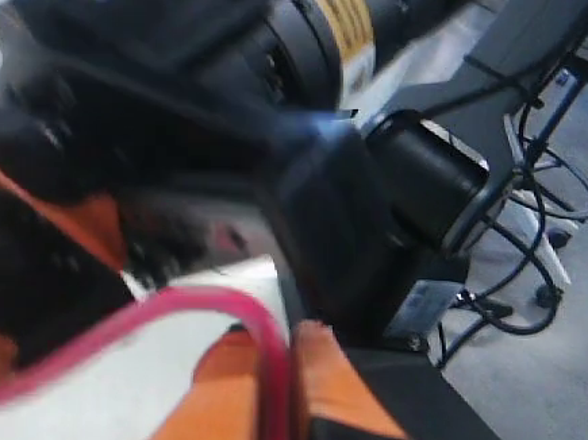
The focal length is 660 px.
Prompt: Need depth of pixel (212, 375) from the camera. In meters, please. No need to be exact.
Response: 0.09

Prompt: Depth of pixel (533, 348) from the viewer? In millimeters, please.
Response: 1450

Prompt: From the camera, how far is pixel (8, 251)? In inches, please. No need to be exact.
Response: 5

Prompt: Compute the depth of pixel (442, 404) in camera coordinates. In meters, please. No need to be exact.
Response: 0.43

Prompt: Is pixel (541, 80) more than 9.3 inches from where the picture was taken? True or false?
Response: True.

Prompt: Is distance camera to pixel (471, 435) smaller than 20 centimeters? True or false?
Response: False.

